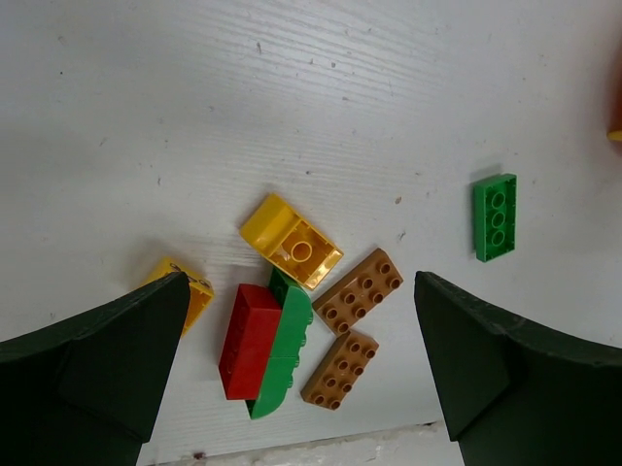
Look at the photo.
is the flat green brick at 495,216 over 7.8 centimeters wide No.
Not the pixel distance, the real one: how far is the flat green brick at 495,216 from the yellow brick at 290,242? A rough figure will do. Somewhere around 17 centimeters.
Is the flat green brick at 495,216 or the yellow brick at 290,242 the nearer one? It looks like the yellow brick is nearer.
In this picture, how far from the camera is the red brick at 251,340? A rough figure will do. I'd say 22 centimeters.
